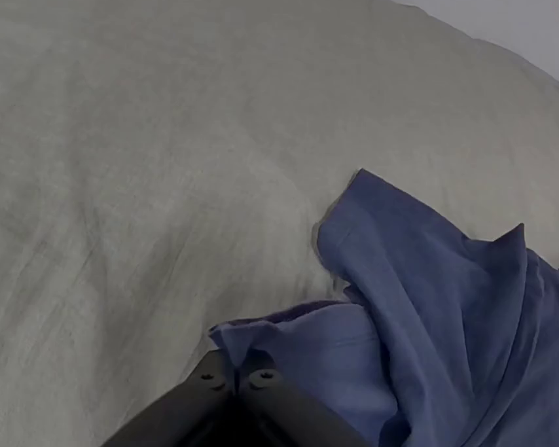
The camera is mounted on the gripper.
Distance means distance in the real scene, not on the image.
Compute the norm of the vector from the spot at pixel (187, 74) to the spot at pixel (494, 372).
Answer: 35.1 cm
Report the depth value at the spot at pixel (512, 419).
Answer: 20.8 cm
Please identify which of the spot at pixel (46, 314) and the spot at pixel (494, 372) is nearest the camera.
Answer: the spot at pixel (46, 314)
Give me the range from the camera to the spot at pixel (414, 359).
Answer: 20.4 cm
